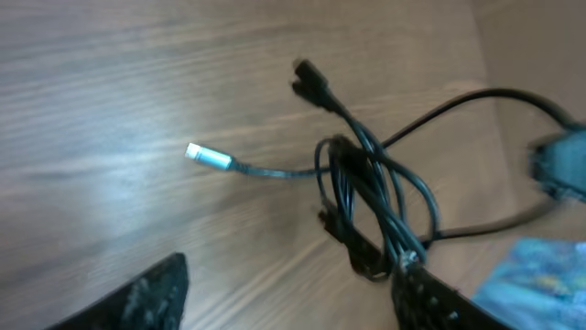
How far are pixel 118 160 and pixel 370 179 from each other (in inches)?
8.68

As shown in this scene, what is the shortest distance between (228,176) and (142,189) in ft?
0.279

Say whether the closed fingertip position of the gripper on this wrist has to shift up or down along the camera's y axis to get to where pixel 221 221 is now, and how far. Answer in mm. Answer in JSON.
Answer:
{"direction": "down", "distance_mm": 24}

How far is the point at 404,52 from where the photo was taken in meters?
0.548

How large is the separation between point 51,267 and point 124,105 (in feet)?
0.469

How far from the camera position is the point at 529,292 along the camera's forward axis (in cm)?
84.4

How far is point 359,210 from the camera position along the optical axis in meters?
0.433

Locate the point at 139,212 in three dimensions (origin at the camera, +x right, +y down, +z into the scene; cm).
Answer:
(-13.9, 4.2, 26.6)

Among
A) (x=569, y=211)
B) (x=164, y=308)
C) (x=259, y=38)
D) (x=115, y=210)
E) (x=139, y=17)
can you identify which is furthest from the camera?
(x=569, y=211)

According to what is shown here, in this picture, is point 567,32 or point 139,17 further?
point 567,32

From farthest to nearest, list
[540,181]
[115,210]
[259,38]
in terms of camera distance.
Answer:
[259,38] → [115,210] → [540,181]

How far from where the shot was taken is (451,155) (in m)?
0.611

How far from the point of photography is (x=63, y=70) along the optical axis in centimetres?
24.5

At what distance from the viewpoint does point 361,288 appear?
0.419 m

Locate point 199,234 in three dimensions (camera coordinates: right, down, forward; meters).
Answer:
(-0.094, 0.068, 0.296)

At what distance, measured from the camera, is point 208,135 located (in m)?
0.312

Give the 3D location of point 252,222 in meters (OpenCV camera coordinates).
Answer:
(-0.046, 0.063, 0.331)

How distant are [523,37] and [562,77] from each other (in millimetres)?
127

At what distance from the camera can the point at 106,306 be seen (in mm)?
60

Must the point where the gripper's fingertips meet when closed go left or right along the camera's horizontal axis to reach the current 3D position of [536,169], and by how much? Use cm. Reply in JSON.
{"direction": "right", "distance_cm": 10.2}

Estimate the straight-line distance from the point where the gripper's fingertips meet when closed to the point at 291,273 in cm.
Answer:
27.5

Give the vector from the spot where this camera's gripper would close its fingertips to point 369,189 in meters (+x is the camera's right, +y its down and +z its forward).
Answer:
(0.041, -0.021, 0.063)

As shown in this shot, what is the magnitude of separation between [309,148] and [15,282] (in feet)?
0.996

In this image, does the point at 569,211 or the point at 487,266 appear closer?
the point at 487,266

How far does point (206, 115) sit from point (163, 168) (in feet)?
0.234

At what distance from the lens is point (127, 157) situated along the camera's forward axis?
0.872 ft
